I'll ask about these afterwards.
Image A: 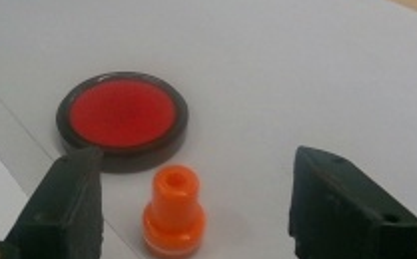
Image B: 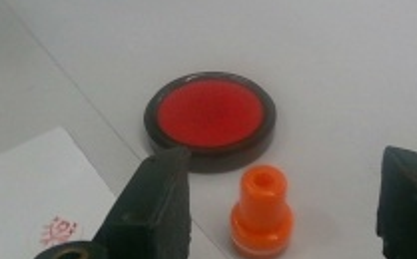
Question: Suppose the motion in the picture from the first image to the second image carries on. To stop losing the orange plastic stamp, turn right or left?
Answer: Right

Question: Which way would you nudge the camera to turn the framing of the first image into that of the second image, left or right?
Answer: Left

